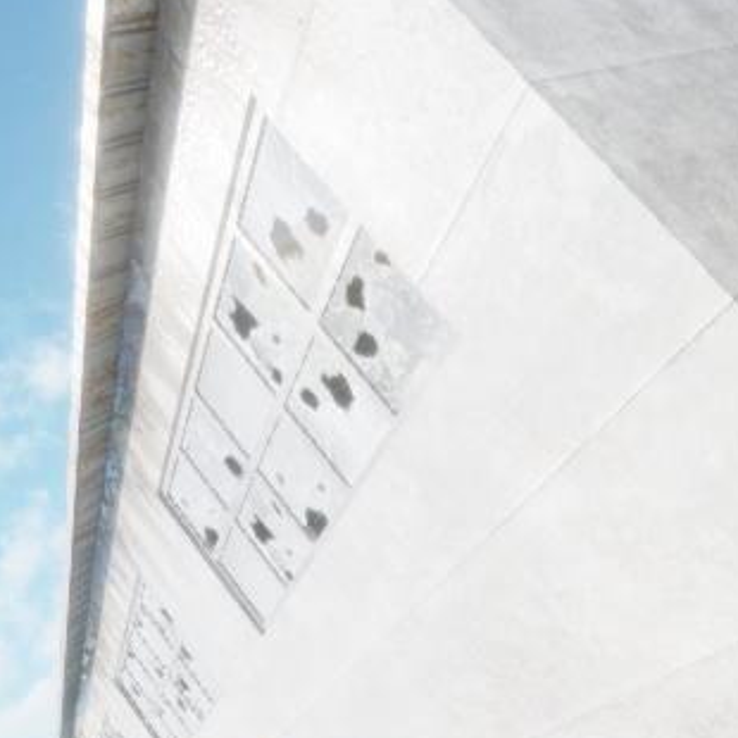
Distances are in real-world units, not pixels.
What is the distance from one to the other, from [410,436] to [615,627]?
1837 millimetres

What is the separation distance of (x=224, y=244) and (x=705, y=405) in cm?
400

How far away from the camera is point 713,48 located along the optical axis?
465 cm

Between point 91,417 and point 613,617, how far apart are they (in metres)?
6.61

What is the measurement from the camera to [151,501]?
958 centimetres

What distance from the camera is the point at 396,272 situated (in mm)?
12717

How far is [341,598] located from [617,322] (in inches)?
168

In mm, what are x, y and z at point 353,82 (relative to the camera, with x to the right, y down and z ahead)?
(-47, -1559, 4412)

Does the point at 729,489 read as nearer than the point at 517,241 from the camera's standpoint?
Yes

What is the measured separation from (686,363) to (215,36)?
3.64 metres

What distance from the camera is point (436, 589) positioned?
18.6ft

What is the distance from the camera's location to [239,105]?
17.4ft

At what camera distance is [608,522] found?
411 cm

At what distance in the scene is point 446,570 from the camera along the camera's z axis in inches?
216

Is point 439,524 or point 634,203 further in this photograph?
point 439,524

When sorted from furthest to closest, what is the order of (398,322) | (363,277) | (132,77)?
(398,322) → (363,277) → (132,77)

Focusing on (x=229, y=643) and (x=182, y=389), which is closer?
(x=182, y=389)

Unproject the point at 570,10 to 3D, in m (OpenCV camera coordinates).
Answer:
(1.11, -1.92, 4.17)

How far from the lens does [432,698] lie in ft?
20.9

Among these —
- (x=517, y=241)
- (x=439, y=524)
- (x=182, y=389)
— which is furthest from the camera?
(x=182, y=389)

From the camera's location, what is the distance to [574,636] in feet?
15.3

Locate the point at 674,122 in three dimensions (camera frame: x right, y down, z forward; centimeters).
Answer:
(160, -127, 387)

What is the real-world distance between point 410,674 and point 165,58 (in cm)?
515
